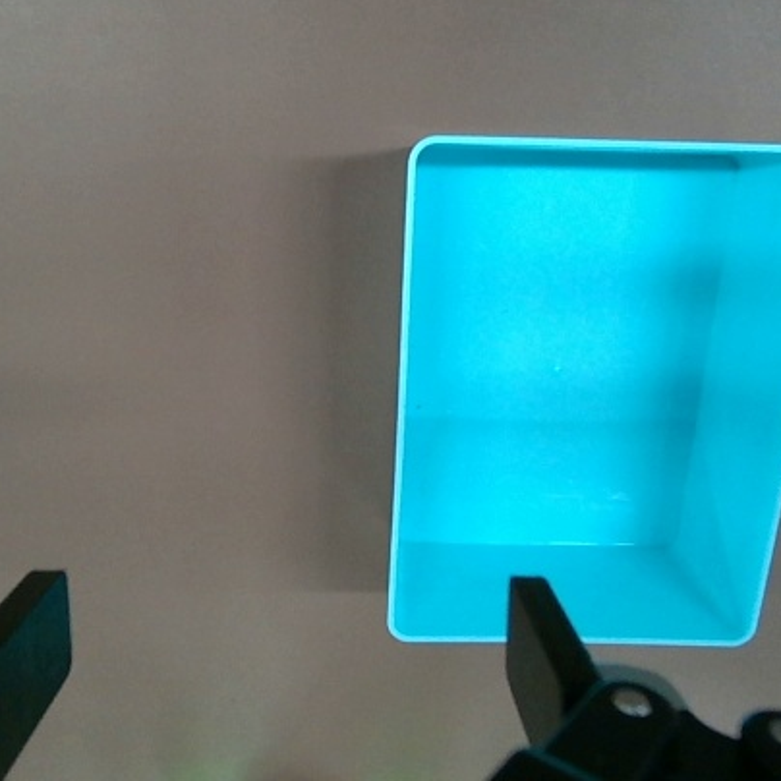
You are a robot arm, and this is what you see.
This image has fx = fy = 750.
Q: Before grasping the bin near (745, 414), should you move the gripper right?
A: yes
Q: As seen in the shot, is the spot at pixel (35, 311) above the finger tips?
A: Yes.
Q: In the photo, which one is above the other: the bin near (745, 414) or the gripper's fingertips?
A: The bin near (745, 414).
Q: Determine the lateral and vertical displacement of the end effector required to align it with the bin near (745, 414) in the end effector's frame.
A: 27.5cm to the right / 3.9cm down.
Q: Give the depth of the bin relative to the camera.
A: Roughly 48.5cm.
